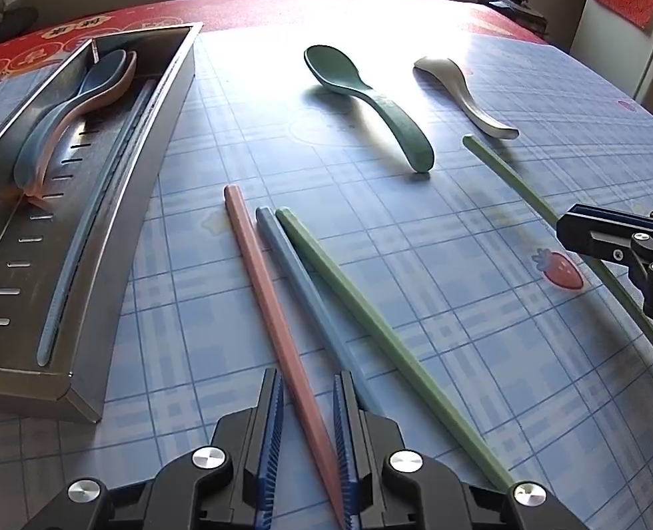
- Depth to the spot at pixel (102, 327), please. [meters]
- 0.117 m
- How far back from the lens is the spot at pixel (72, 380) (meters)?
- 0.084 m
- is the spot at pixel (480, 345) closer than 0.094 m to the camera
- no
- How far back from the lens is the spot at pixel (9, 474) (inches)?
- 3.7 in
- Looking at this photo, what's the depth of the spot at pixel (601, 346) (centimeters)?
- 15.4 cm
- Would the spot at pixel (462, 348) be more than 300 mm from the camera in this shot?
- no
